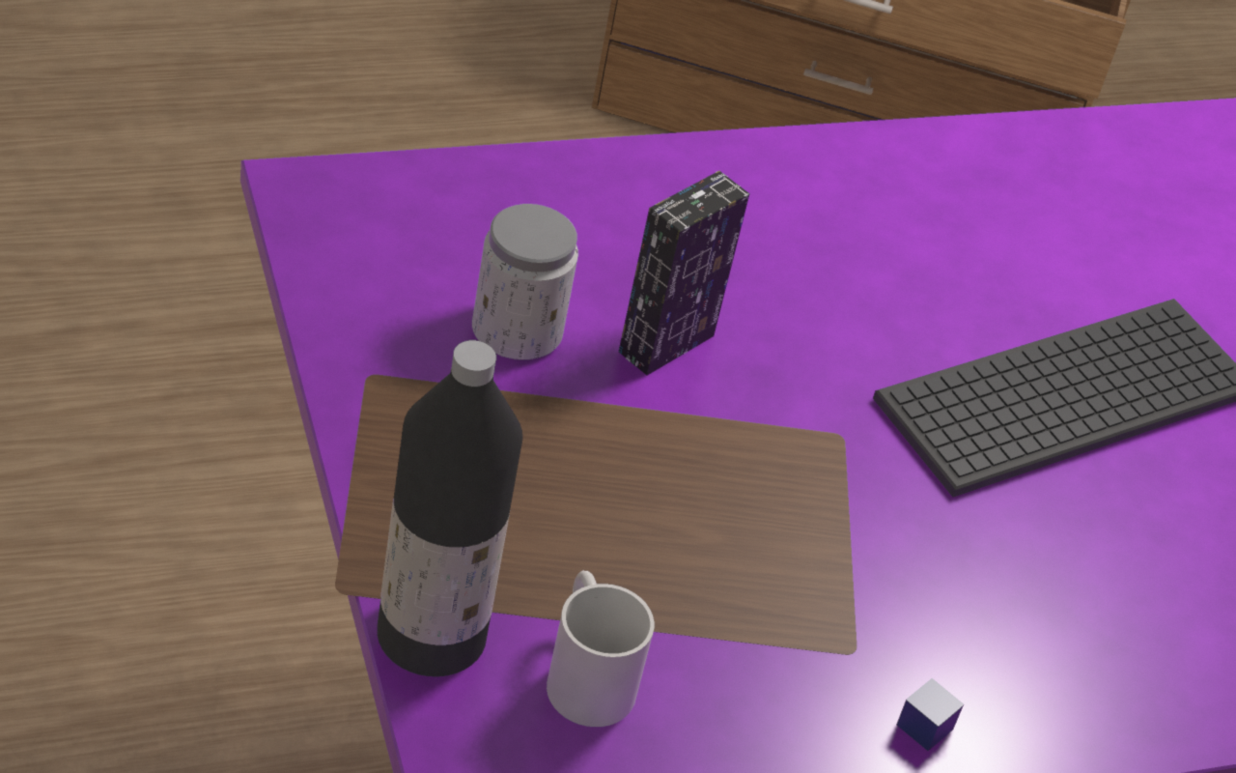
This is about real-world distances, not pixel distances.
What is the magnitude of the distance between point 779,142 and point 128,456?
120.8 centimetres

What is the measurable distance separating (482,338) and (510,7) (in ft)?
6.716

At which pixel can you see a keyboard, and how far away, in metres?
(1060, 396), 2.172 metres

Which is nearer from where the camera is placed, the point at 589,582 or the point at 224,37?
the point at 589,582

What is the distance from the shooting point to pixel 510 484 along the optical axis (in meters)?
1.730

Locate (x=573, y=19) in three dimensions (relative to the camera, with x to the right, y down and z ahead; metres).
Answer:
(-0.077, -0.631, 4.067)

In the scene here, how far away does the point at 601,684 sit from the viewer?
180.5cm

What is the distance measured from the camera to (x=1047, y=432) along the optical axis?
2.132 m

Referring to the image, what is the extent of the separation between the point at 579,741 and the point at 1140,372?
2.319ft

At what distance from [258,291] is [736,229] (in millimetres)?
1532

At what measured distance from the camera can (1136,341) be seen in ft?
7.345

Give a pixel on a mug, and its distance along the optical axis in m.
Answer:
[592,673], 1.797 m

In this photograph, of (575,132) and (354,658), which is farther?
(575,132)

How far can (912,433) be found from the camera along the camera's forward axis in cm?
210.9

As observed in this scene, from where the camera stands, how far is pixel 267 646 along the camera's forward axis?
301.6 centimetres

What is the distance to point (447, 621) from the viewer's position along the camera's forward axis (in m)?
1.805

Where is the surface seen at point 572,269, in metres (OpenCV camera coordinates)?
(-0.040, -0.102, 2.063)

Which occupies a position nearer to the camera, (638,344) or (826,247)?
(638,344)

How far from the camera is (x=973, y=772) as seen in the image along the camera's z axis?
6.127 feet
